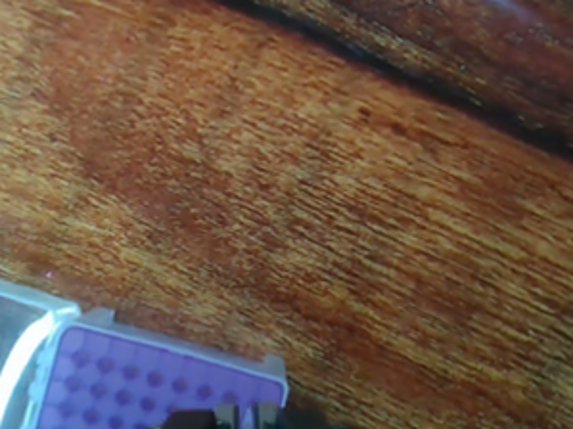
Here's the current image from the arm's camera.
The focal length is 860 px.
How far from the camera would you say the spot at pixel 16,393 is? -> Roughly 0.343 m
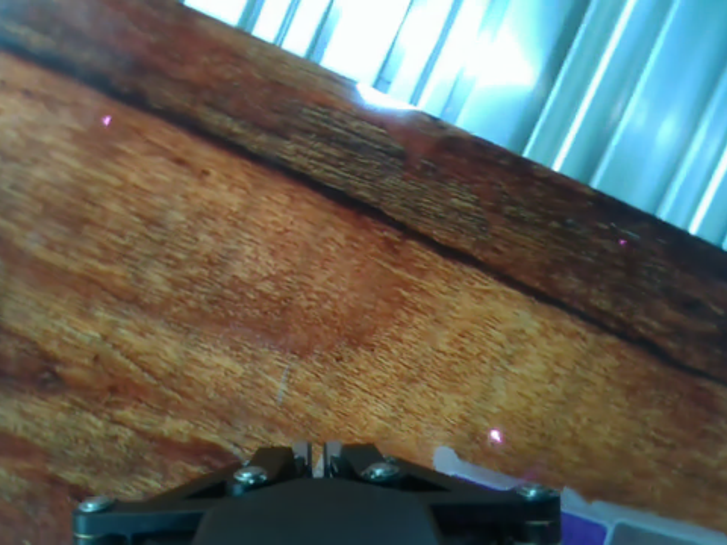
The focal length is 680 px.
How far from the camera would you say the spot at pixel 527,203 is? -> Roughly 0.373 m
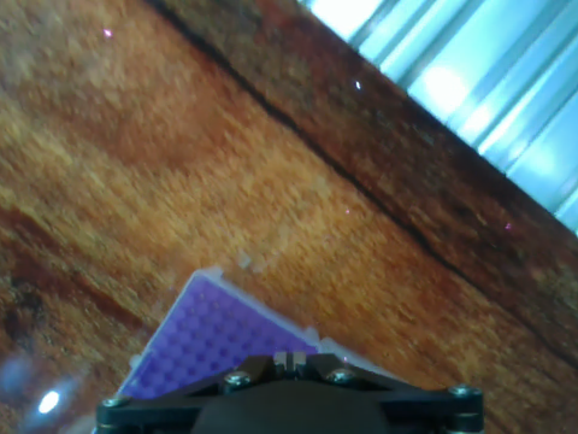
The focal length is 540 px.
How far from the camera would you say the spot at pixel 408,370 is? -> Roughly 0.336 m
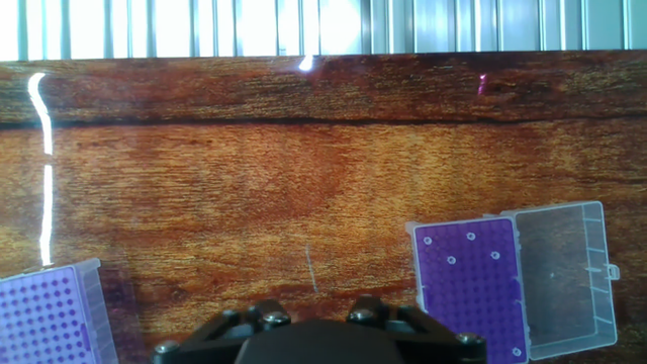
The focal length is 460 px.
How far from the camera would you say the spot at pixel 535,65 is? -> Roughly 0.425 m
